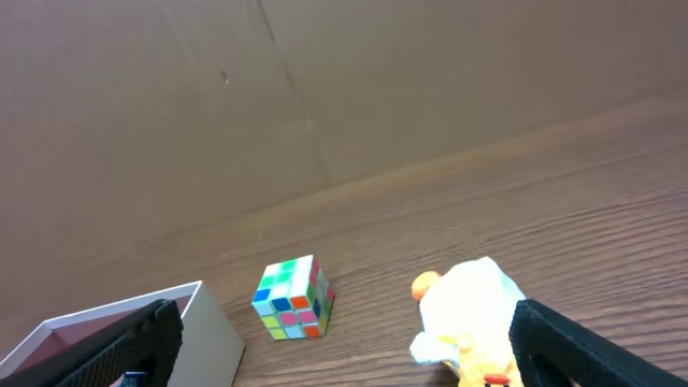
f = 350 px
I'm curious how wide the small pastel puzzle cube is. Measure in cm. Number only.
8.3
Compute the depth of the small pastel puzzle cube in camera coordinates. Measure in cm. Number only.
32.1
